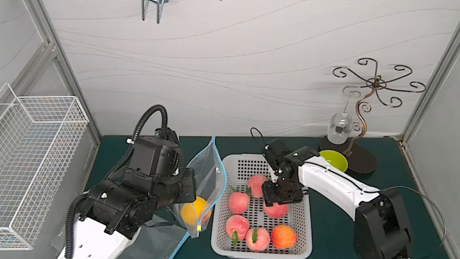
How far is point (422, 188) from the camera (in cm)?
114.9
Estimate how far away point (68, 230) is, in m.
0.429
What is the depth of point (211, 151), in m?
0.772
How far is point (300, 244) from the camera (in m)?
0.908
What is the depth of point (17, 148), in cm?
77.1
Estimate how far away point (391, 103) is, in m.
0.861
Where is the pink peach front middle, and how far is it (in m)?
(258, 239), 0.891 m
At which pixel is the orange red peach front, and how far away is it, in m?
(283, 237), 0.903 m
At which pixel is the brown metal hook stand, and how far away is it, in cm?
(359, 157), 114.9 cm
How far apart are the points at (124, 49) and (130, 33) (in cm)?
6.6
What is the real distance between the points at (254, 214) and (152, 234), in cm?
31.4
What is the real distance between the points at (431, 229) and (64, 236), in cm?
100.6
